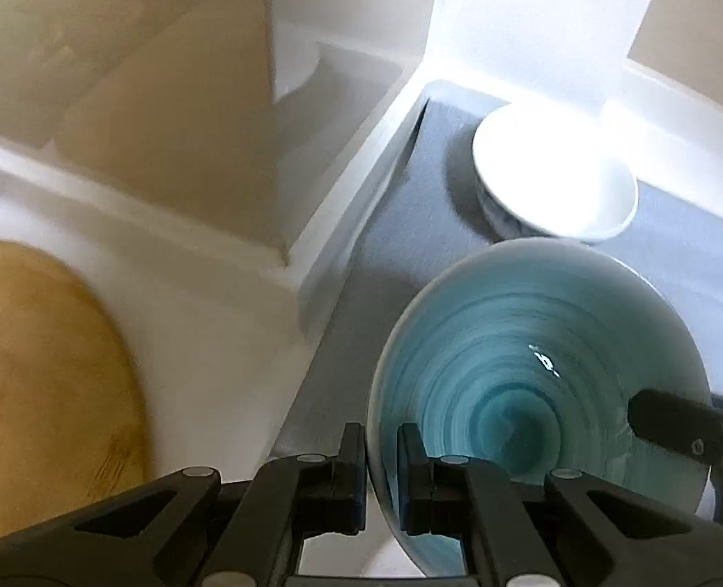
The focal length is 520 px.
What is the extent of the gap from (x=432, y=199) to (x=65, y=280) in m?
0.256

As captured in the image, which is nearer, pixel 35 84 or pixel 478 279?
pixel 478 279

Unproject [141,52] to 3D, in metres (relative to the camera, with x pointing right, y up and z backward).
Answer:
(-0.093, 0.101, -0.186)

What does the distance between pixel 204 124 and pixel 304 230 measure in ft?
0.296

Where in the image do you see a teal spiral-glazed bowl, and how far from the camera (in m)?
(539,374), 0.186 m

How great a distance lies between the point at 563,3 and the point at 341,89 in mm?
186

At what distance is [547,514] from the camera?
8.6 centimetres

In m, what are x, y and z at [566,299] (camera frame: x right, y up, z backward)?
(0.072, -0.002, -0.173)

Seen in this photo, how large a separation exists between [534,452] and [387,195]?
0.211 metres

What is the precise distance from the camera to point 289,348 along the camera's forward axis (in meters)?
0.302

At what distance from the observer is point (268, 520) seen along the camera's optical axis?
0.076 meters

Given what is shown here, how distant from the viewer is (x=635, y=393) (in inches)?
6.41

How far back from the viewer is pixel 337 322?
30.5cm

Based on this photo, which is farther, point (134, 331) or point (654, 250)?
point (654, 250)

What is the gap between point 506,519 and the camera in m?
0.077

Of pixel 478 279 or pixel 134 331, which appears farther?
pixel 134 331

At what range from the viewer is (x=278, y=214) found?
0.243 metres

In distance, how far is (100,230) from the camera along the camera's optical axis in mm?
313
